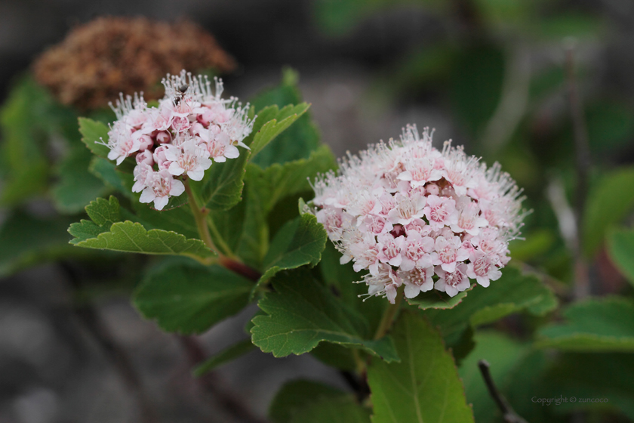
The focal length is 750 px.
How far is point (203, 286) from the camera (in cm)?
14.2
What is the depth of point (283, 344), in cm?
12.1
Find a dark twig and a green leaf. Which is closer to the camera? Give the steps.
Dark twig: pixel (580, 172), depth ≈ 18.5 cm
Green leaf: pixel (311, 320), depth ≈ 12.8 cm
Depths: 12.8 < 18.5
Answer: green leaf
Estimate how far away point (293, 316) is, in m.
0.126
